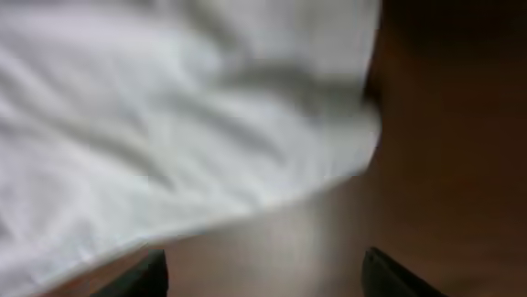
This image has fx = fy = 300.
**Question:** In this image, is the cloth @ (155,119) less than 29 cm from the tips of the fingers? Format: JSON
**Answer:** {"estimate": true}

